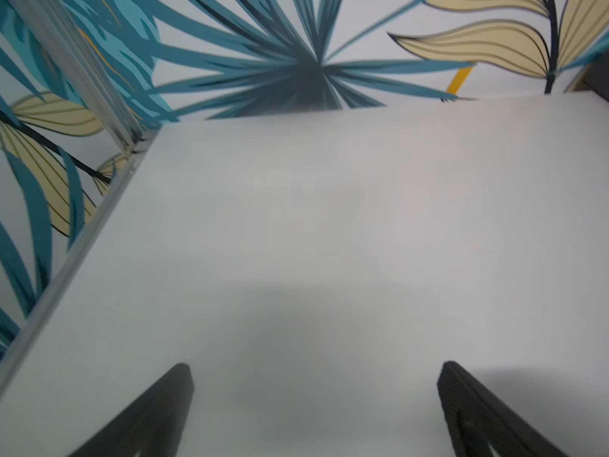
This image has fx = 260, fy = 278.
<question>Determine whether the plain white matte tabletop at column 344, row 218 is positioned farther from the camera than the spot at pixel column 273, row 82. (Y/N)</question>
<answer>N</answer>
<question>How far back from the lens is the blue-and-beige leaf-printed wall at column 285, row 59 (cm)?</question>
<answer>35.4 cm</answer>
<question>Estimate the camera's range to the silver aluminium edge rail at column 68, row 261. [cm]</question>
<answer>29.1 cm</answer>
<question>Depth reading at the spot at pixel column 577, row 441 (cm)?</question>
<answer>14.9 cm</answer>
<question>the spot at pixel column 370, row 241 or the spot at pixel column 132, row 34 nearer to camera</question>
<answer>the spot at pixel column 370, row 241</answer>
